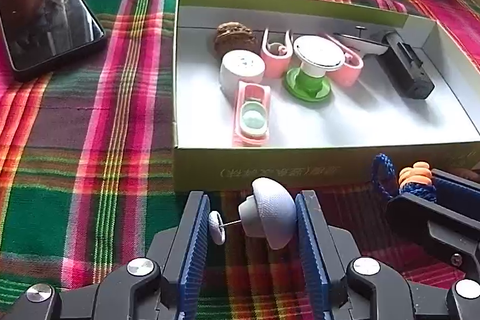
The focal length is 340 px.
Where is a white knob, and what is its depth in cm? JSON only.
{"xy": [268, 218], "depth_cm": 10.8}
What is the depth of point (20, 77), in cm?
19.2
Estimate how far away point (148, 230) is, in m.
0.150
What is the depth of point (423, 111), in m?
0.246
